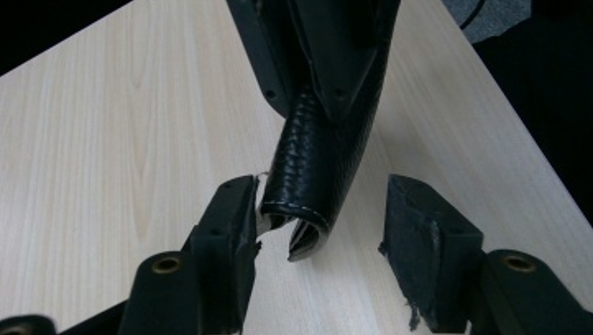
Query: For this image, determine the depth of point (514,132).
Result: 8.0 inches
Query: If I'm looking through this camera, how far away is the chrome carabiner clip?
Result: The camera can't see the chrome carabiner clip from here.
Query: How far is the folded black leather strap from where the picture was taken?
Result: 3.9 inches
